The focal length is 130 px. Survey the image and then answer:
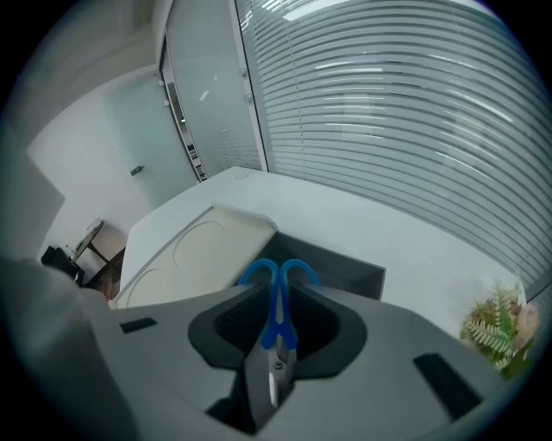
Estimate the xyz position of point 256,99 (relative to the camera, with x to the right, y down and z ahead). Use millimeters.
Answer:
(-68, -405, 346)

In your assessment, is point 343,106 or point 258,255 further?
point 343,106

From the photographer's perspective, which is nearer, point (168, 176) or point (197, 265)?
point (197, 265)

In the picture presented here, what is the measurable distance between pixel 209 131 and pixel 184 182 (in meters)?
1.478

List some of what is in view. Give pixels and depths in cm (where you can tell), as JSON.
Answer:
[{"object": "dark open container", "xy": [349, 264], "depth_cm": 12.3}, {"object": "scissors", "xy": [278, 321]}]

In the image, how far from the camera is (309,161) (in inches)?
14.65

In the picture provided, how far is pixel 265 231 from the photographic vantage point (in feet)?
0.498

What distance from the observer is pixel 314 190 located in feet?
1.085

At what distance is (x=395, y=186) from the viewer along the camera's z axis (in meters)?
0.232

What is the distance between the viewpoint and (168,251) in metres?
0.152

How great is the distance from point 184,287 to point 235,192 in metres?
0.330

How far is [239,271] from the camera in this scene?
121 mm

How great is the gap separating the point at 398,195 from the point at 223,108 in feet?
2.431

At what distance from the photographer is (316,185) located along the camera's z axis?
348 millimetres

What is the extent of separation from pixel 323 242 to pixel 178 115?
234.5 centimetres

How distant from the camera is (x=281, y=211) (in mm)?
291

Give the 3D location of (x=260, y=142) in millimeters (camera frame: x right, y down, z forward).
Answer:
(-62, -285, 441)

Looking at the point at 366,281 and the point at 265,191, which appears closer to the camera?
the point at 366,281
